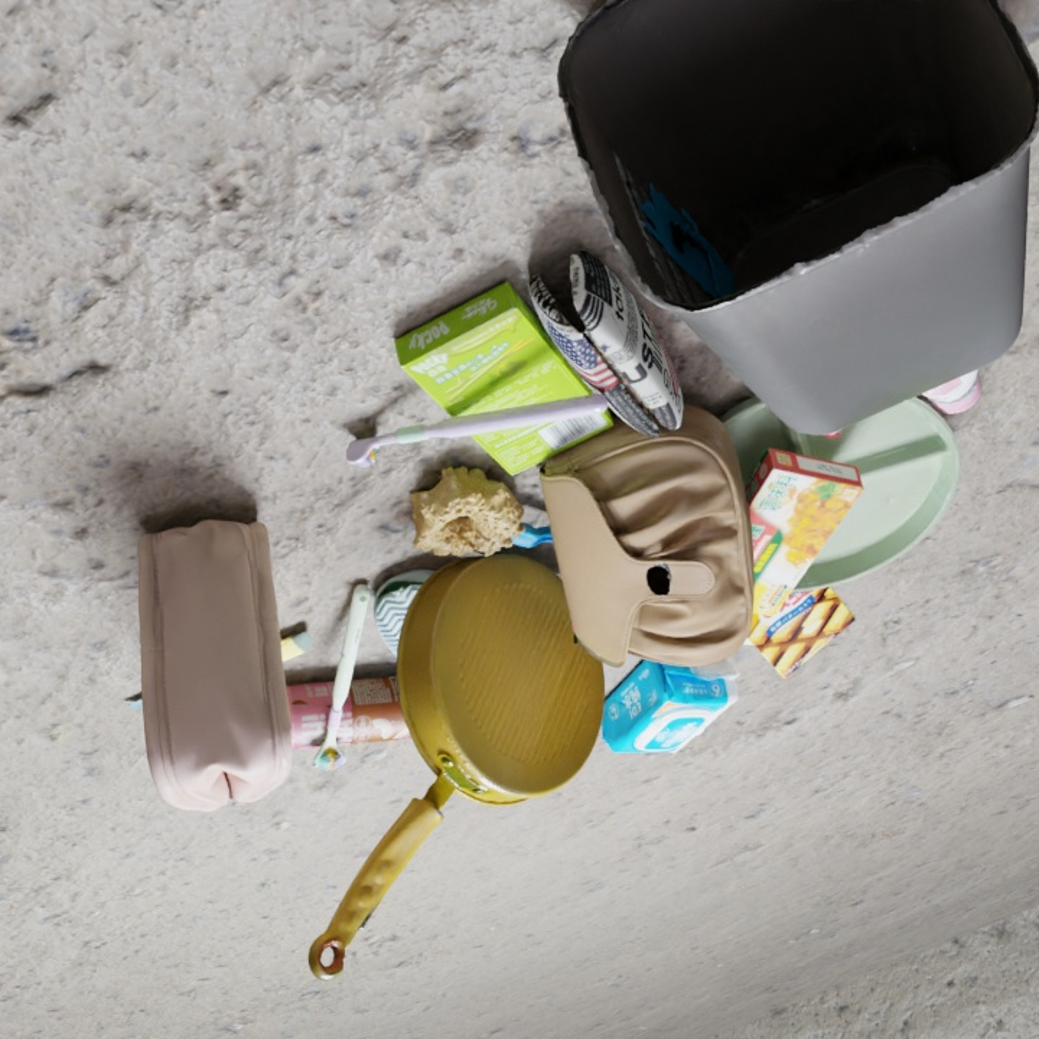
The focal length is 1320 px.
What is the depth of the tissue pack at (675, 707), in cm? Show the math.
Opposite edges: (605, 699), (735, 699)
Real size ≈ 12.9 cm
Size in pixels = 735 − 605 = 130 px
Depth = focal length × real size / size in pixels = 1320 × 12.9 / 130 = 131.0 cm
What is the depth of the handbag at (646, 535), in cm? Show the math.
Opposite edges: (687, 405), (687, 666)
Real size ≈ 19.1 cm
Size in pixels = 666 − 405 = 261 px
Depth = focal length × real size / size in pixels = 1320 × 19.1 / 261 = 96.6 cm
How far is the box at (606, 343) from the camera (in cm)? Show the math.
Opposite edges: (568, 256), (681, 426)
Real size ≈ 13.1 cm
Size in pixels = √((681 − 568)² + (426 − 256)²) = 204 px
Depth = focal length × real size / size in pixels = 1320 × 13.1 / 204 = 84.8 cm
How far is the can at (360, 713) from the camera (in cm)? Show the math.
Opposite edges: (290, 718), (401, 708)
Real size ≈ 9.9 cm
Size in pixels = √((401 − 290)² + (718 − 708)²) = 111 px
Depth = focal length × real size / size in pixels = 1320 × 9.9 / 111 = 117.7 cm
